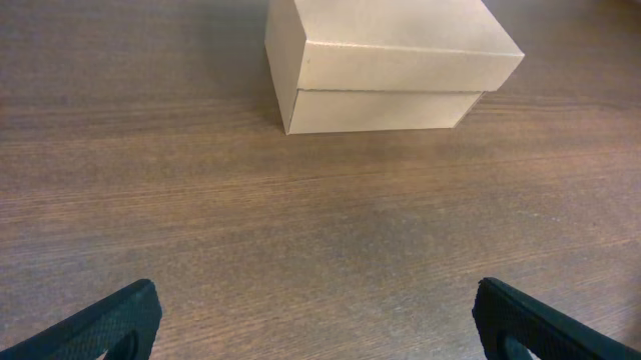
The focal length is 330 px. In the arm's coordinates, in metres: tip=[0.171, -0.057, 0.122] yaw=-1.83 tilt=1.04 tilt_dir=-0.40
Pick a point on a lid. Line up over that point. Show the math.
Lid: at (402, 45)
Spot straight below the gripper: (267, 344)
Gap right in the image ≈ 0.068 m
Gap up in the image ≈ 0.191 m
Image right, in the arm's axes = (cos(yaw), sin(yaw)) = (cos(-1.83), sin(-1.83)) = (-0.256, -0.967)
Image up, in the arm's axes = (-sin(yaw), cos(yaw)) = (0.967, -0.256)
Move = gap right × image right + gap up × image up = 0.068 × (-0.256, -0.967) + 0.191 × (0.967, -0.256) = (0.167, -0.115) m
Goal = tip + move = (0.171, -0.057) + (0.167, -0.115) = (0.338, -0.172) m
Distance to move = √(0.167² + (-0.115)²) = 0.203 m
Already lined up (within 0.02 m)? 0.203 ≥ 0.02, so no
